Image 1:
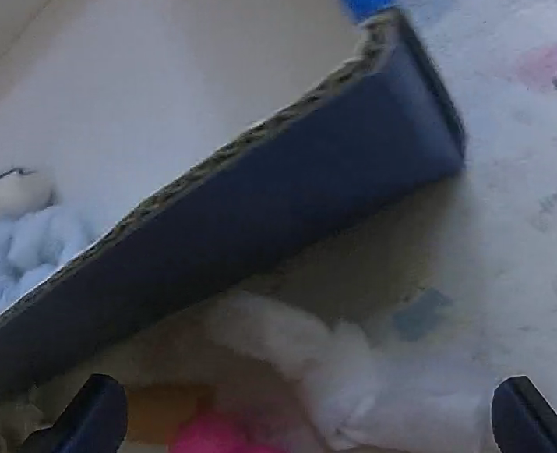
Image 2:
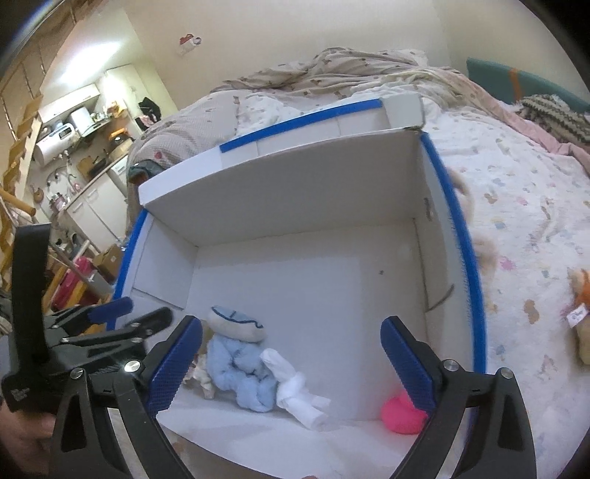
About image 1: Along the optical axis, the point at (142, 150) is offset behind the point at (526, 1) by 6.4 cm.
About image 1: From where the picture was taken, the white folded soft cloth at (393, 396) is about 13.3 cm away.
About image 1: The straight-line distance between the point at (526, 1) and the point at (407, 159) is 10.8 cm.
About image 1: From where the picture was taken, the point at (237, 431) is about 15.3 cm away.
